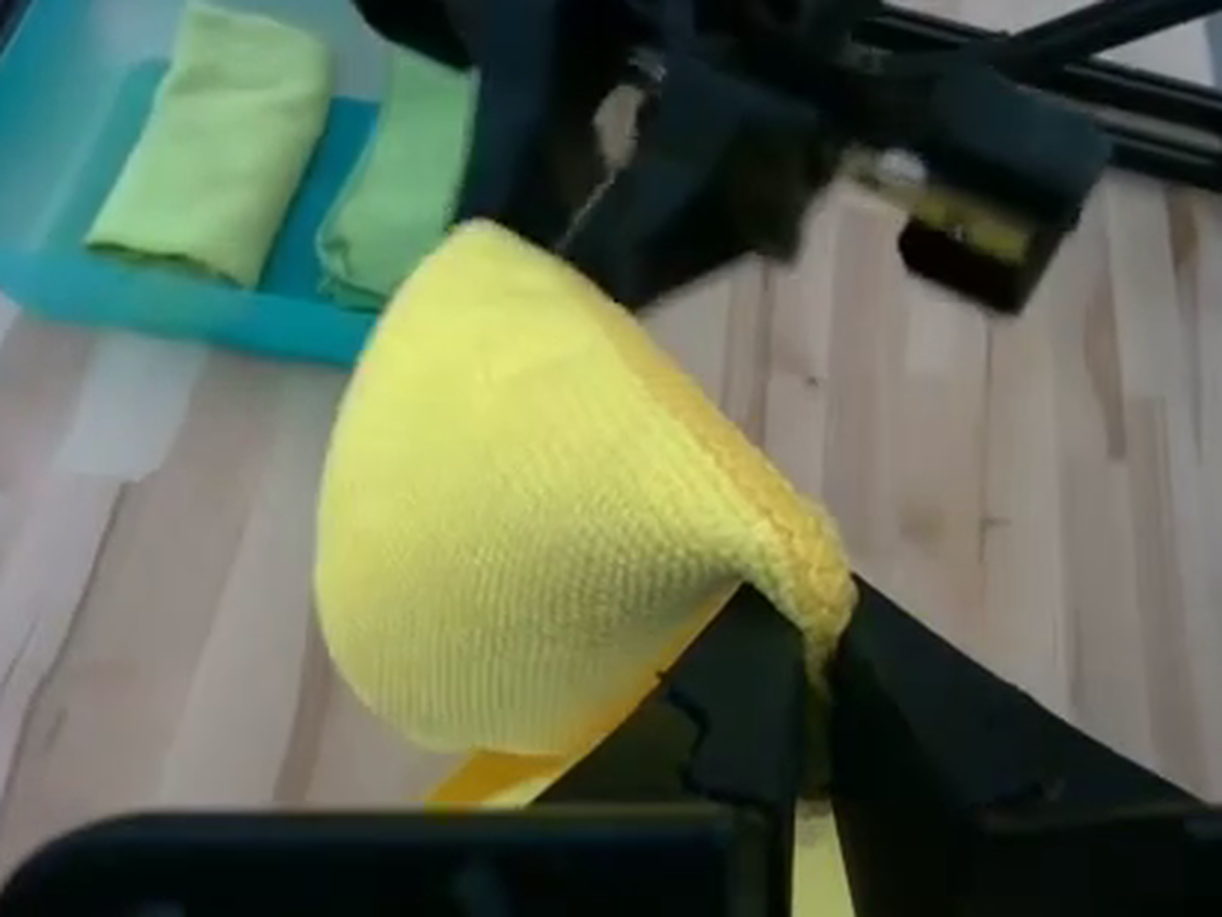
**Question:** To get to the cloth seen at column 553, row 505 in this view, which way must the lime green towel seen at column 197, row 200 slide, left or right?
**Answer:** right

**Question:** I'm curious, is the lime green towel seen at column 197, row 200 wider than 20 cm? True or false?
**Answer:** False

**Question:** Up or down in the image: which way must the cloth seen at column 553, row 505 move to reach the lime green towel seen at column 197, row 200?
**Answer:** up

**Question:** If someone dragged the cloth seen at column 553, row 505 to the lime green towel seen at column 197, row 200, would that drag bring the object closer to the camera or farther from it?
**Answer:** farther

